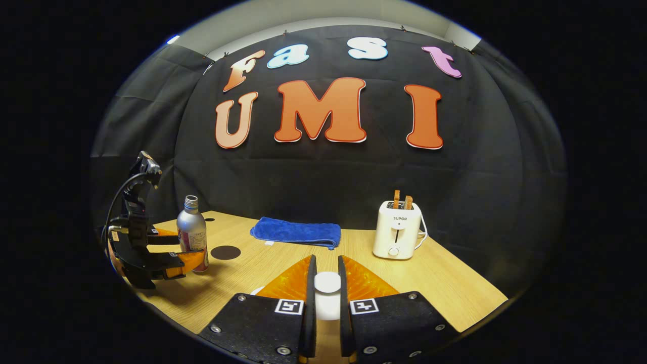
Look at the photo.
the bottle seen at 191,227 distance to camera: 226 millimetres
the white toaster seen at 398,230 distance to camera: 383 millimetres
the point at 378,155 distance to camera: 560 millimetres
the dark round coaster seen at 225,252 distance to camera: 403 millimetres
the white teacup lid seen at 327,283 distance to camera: 100 millimetres
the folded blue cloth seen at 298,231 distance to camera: 594 millimetres
